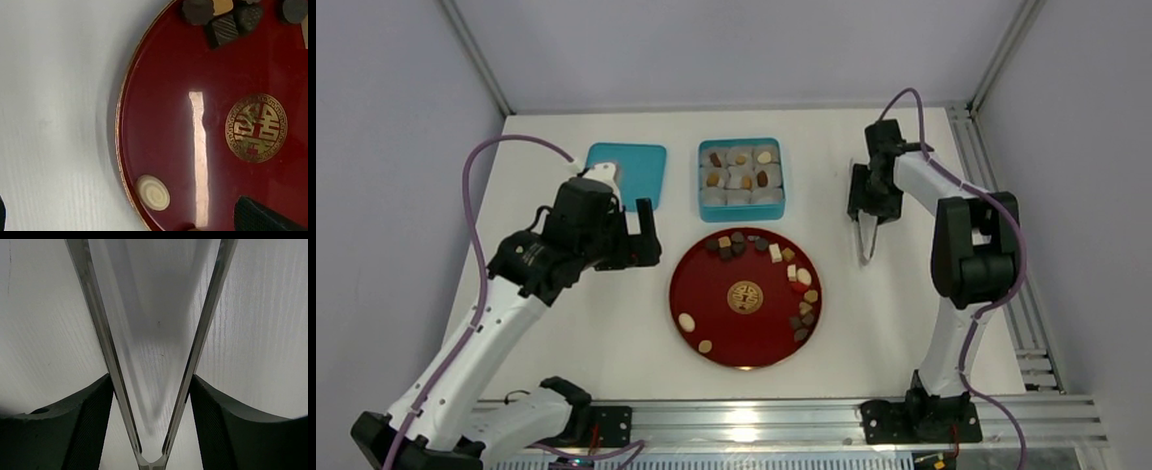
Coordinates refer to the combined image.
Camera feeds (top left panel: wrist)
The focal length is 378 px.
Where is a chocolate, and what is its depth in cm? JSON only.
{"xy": [223, 27], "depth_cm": 34.3}
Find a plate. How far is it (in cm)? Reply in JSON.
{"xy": [174, 147], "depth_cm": 36.3}
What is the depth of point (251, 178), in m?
0.386
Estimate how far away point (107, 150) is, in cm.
35.2
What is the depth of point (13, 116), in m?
0.329
